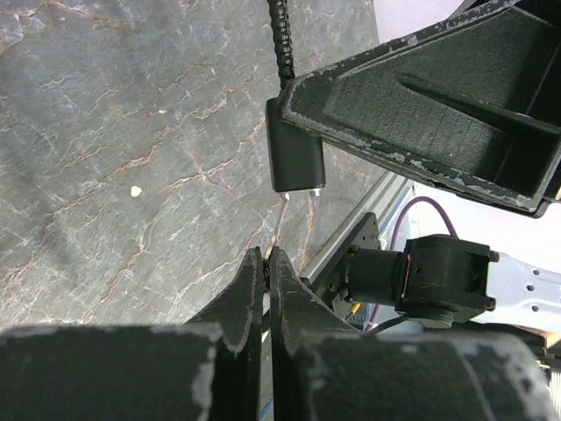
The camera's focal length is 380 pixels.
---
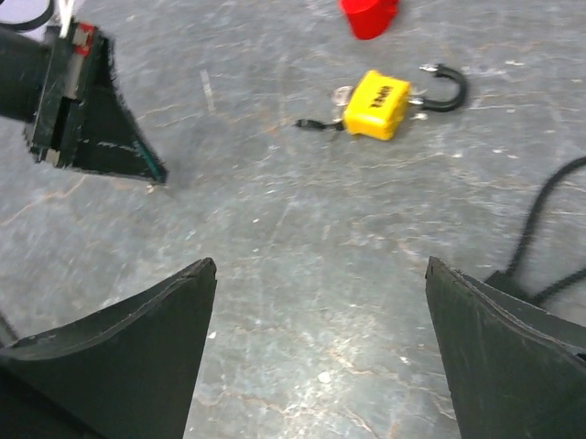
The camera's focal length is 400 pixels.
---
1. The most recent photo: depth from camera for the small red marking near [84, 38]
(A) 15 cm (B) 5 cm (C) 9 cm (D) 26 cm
(D)
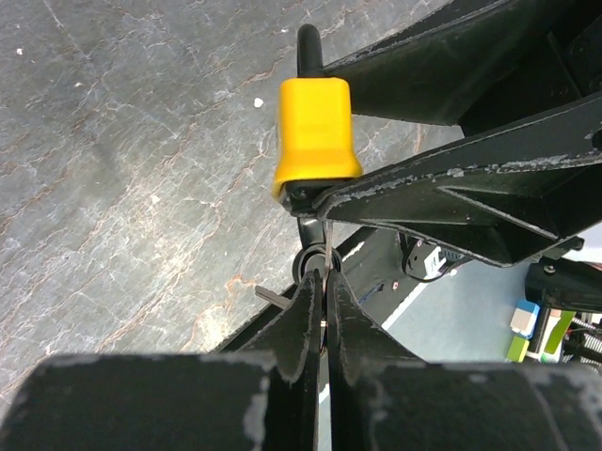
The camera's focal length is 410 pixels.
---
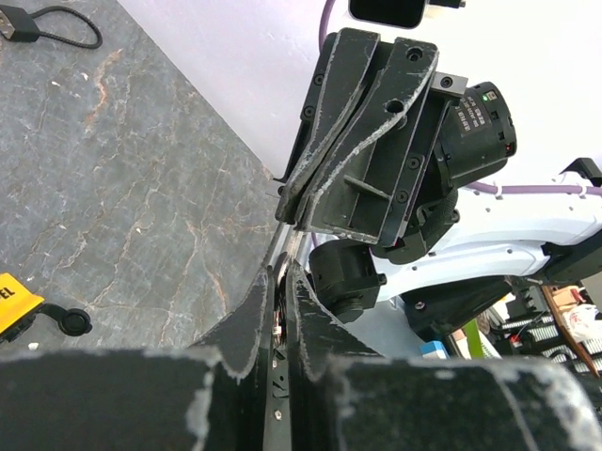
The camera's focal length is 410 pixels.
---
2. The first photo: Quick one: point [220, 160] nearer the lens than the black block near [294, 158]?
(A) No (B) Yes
(A)
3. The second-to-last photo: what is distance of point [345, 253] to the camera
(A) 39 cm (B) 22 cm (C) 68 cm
(A)
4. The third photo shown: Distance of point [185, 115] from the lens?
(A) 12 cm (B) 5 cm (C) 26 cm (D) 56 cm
(C)
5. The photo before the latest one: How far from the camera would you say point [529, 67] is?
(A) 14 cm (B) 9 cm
(A)
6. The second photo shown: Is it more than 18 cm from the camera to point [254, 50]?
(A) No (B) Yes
(B)
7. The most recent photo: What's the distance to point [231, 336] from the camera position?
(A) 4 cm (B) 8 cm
(B)
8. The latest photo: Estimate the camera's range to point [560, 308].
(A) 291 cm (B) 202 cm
(A)
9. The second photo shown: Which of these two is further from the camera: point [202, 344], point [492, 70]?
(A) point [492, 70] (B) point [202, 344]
(A)
